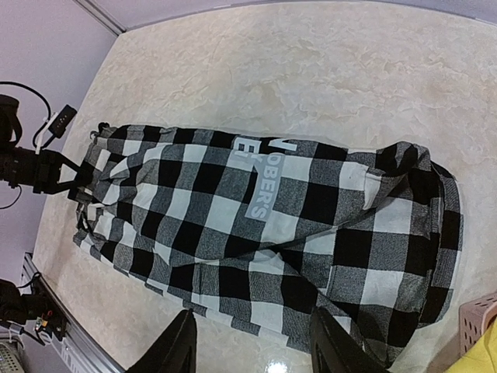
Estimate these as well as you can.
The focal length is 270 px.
<question>Camera distance of the checked cloth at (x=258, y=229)?</question>
<answer>0.275 metres</answer>
<question>The gripper needs to line up with the checked cloth; what side-to-side move does that take?</question>
<answer>right: 0.008 metres</answer>
